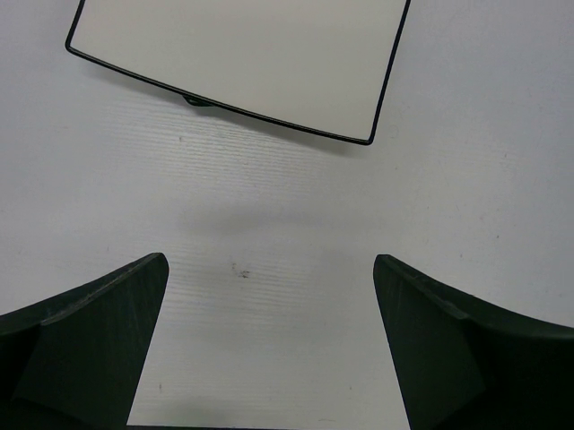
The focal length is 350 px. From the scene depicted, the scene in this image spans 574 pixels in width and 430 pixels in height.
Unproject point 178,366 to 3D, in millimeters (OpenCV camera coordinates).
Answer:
(-87, 121, 289)

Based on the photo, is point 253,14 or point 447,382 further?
point 253,14

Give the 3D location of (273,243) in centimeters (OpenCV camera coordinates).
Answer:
(-0.8, 1.9, 29.0)

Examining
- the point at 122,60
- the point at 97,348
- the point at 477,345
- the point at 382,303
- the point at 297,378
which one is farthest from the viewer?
the point at 297,378

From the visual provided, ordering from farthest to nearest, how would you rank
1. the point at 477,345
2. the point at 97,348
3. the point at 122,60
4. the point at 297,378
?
1. the point at 297,378
2. the point at 122,60
3. the point at 97,348
4. the point at 477,345

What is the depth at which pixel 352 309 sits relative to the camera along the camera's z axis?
30.4 cm

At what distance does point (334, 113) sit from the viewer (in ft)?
0.81

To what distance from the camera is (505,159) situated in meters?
0.31

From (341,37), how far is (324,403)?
0.984 ft

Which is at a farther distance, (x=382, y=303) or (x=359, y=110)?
(x=359, y=110)

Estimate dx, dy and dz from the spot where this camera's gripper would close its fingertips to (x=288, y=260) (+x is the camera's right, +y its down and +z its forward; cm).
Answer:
(1.0, 1.6, 14.3)

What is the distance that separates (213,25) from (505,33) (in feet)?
0.82

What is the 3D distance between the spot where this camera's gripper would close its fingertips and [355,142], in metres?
0.13

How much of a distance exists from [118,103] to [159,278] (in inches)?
7.22

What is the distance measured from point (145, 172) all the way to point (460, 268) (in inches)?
11.10

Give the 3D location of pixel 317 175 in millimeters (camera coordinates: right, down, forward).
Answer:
(29, -38, 289)

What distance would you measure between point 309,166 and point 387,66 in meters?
0.09

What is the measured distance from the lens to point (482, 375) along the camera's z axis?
0.07 meters

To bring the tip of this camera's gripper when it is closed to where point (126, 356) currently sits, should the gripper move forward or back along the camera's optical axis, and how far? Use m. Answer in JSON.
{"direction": "back", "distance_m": 0.039}

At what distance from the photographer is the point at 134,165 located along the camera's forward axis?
270mm

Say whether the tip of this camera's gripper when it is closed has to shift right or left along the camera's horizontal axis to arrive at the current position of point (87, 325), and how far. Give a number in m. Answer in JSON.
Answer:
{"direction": "left", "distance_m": 0.045}

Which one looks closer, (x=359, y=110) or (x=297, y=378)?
(x=359, y=110)

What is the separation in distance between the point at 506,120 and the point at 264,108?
0.22 metres

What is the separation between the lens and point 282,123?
24.6 centimetres

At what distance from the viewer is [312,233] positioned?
29.3 centimetres

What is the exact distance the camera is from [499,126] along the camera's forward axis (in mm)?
306

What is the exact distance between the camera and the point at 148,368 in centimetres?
28.6
